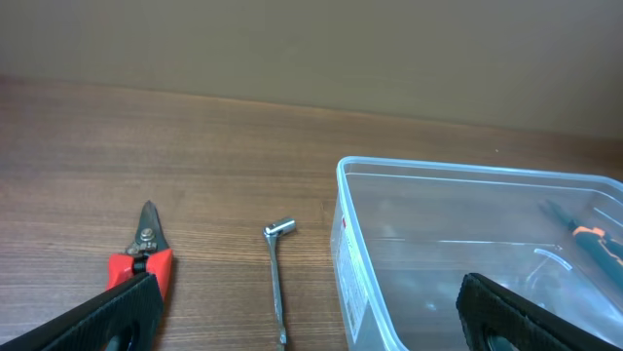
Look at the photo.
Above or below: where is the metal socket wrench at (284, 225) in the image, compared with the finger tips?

In the image, the metal socket wrench at (284, 225) is above the finger tips.

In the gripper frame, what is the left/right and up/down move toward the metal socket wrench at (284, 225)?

It's 2.8 cm left and 11.7 cm down.

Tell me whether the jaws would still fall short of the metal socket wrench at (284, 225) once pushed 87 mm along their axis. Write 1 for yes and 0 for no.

1

